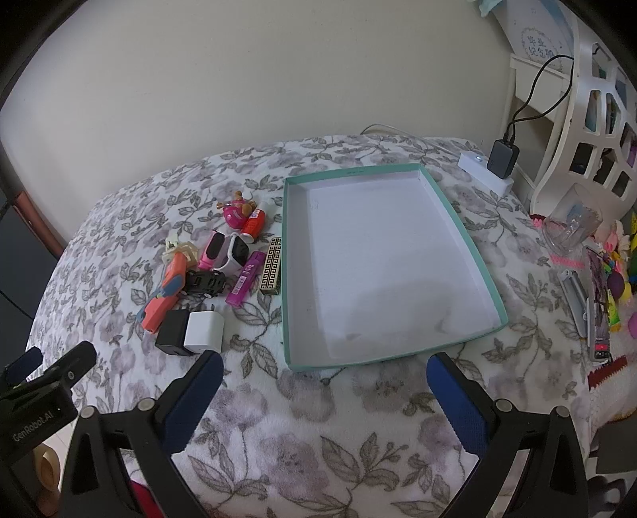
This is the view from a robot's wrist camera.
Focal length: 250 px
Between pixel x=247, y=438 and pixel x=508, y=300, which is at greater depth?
pixel x=508, y=300
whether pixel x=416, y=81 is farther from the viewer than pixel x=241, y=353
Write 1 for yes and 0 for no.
1
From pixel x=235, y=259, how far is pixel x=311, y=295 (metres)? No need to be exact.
0.11
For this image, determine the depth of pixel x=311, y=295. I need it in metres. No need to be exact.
0.28
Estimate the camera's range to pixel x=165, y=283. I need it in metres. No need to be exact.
0.26
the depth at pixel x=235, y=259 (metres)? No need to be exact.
0.30
